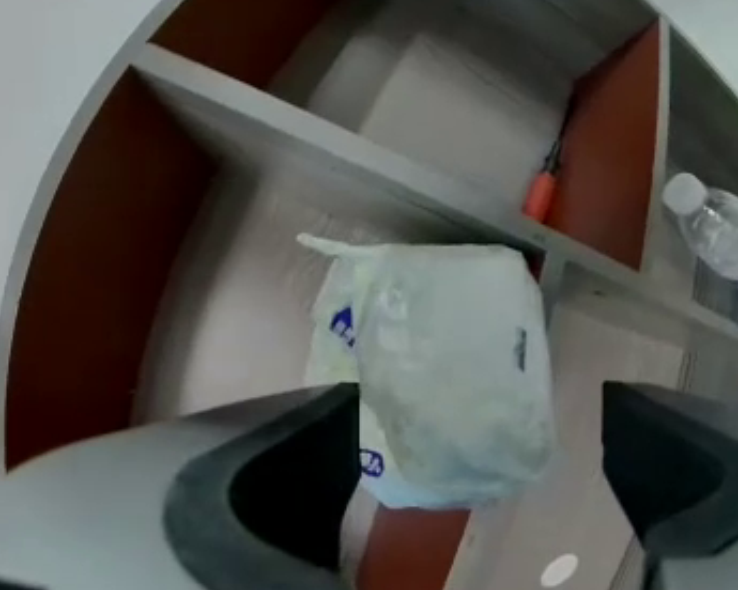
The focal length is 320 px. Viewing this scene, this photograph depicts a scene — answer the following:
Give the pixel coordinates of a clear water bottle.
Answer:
(728, 240)

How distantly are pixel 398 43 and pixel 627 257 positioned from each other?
270 millimetres

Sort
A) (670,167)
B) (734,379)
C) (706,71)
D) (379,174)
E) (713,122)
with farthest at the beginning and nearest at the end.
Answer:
(670,167), (734,379), (713,122), (706,71), (379,174)

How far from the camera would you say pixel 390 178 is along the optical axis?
120 millimetres

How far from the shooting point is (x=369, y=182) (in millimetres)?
135

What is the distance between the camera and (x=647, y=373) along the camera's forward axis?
27.4cm

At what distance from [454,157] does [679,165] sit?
0.307m

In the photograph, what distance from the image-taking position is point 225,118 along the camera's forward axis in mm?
130

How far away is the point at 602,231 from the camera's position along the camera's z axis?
0.556ft

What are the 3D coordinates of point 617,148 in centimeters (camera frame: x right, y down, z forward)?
(17.6, -10.6, 17.1)

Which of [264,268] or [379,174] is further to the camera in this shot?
[264,268]

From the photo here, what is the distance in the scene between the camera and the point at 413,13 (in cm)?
24.4

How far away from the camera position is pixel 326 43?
0.802 ft

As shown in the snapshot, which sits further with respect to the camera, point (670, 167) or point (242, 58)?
point (670, 167)

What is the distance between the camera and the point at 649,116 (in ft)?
0.465

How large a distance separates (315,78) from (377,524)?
1.180 feet

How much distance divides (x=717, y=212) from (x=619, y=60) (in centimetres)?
17.2

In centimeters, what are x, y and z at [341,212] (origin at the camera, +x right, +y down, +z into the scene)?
(-2.1, -5.8, 23.3)
